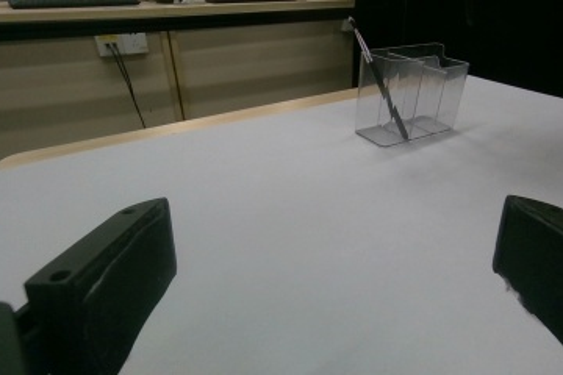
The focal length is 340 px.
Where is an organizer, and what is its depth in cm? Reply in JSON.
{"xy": [423, 75], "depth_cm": 37.4}
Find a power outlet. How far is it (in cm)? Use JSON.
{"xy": [130, 42], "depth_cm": 126.8}
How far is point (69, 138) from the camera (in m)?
1.304
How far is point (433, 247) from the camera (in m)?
0.256
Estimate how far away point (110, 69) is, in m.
1.278
